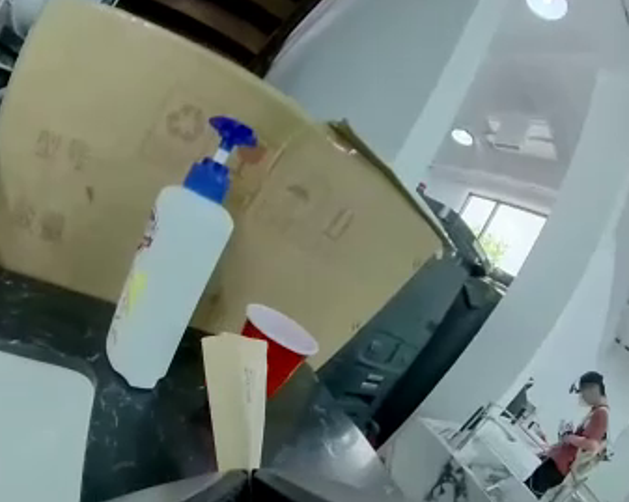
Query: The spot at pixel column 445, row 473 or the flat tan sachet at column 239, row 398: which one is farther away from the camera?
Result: the spot at pixel column 445, row 473
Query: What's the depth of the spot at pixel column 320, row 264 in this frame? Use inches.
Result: 13.3 inches
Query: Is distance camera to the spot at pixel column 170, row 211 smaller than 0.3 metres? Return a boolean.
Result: true
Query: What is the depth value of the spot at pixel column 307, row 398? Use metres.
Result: 0.300 metres
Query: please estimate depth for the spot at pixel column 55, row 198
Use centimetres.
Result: 19.7 centimetres
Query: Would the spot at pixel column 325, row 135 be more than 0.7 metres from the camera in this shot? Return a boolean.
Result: false
